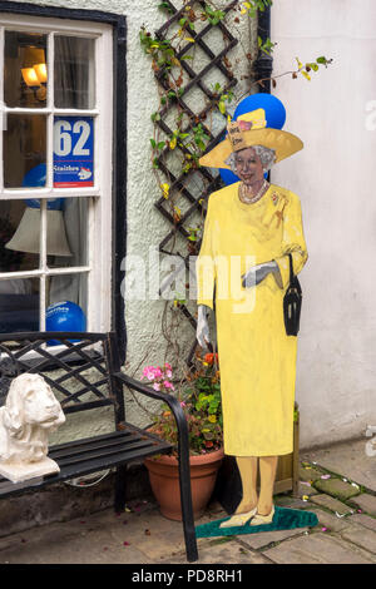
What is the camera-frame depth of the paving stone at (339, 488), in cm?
522.3
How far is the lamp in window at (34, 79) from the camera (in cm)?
435.2
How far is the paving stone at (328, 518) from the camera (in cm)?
475.8
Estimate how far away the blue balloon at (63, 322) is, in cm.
460.9
